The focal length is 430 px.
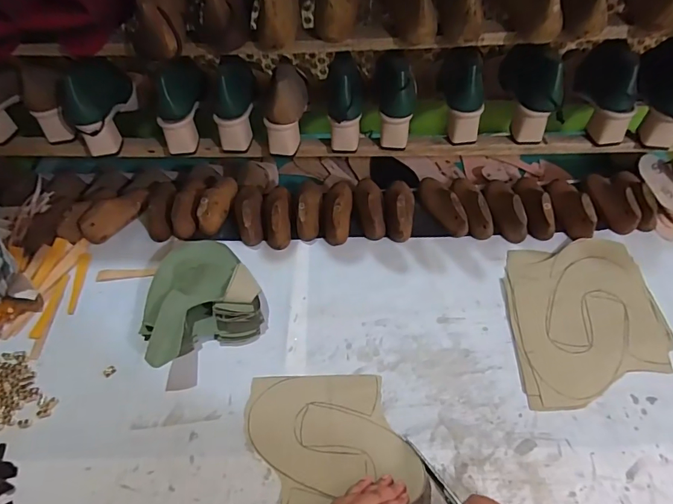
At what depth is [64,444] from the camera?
1.933ft

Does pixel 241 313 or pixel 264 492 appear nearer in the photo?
pixel 264 492

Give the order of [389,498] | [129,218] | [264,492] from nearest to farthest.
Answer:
[389,498], [264,492], [129,218]

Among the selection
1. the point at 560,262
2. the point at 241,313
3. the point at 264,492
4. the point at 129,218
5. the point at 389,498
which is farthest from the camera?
the point at 129,218

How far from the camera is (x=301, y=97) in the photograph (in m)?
0.720

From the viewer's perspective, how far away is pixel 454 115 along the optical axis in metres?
0.716

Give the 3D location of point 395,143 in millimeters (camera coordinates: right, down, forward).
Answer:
(99, -183, 731)

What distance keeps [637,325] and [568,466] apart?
0.237m

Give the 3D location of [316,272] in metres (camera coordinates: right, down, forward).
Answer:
(-0.034, 0.035, 0.730)

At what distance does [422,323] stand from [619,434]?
0.939 feet

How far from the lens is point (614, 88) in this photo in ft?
2.177

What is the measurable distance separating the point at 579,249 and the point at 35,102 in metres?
0.951

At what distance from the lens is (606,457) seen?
53.6 centimetres

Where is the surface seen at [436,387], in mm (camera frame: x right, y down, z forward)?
(141, 190, 603)

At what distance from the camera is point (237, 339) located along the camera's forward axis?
656mm

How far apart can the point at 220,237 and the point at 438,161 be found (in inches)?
22.78

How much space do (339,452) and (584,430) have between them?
320 mm

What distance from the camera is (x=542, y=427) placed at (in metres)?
0.564

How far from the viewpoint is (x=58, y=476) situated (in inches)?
22.36

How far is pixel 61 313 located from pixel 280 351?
1.239 ft

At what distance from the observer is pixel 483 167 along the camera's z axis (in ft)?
3.369

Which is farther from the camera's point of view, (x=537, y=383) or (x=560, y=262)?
(x=560, y=262)

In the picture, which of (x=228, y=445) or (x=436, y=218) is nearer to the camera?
(x=228, y=445)
